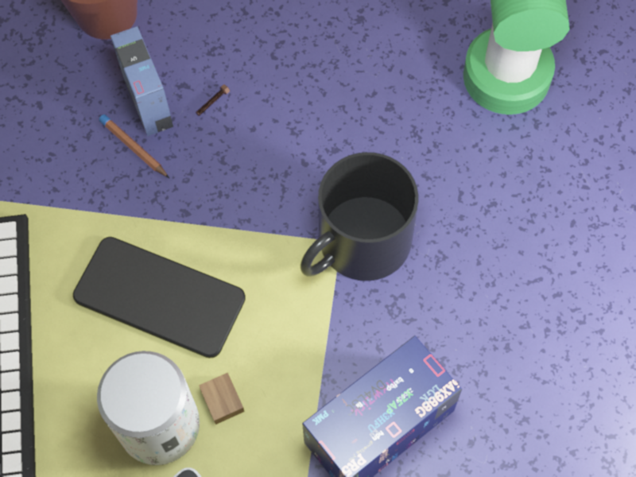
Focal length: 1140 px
Operator: what is distance between the can near column 149, row 407 and the mug near column 364, row 212
Give it in centimeters.
Robot: 30.8
Operator: What distance is the bolt near column 213, row 99 from the camera at, in centimeters?
Robot: 116.5
Operator: Find the depth of the mug near column 364, row 212. Give it in centimeters.
Robot: 111.4
Operator: Give me the depth of the block near column 222, row 398. Give it in centimeters.
Robot: 102.9
Operator: Could you work out the distance between the surface at column 416, row 393 and the surface at column 409, row 184, in centimeters?
Robot: 19.4
Operator: Guess how far the can near column 149, row 407 is from the lens. Give it in centimeters.
Robot: 92.9
Operator: Please compute the straight-line distance between the bolt near column 213, row 99 and the block near column 222, row 398. Give it in centimeters.
Robot: 31.9
